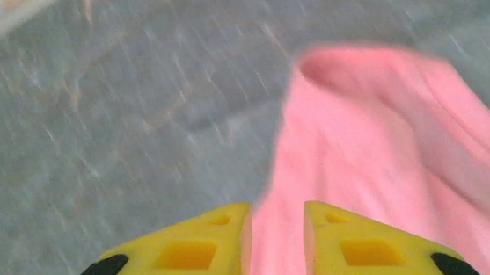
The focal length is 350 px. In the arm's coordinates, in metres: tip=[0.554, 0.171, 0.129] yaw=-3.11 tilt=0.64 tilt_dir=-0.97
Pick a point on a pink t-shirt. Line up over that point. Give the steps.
Pink t-shirt: at (369, 143)
Spot straight below the gripper: (348, 164)
Error right in the image ≈ 0.012 m
Error up in the image ≈ 0.012 m
Image right, in the arm's axes = (cos(yaw), sin(yaw)) = (cos(-3.11), sin(-3.11)) = (-1.000, -0.032)
Image up, in the arm's axes = (-sin(yaw), cos(yaw)) = (0.032, -1.000)
Move = error right * image right + error up * image up = 0.012 * (-1.000, -0.032) + 0.012 * (0.032, -1.000) = (-0.012, -0.012) m
New position = tip + move = (0.554, 0.171) + (-0.012, -0.012) = (0.542, 0.159) m
Distance to move = sqrt((-0.012)^2 + (-0.012)^2) = 0.017 m
Lined up before moving (within 0.02 m)? 0.017 < 0.02, so yes
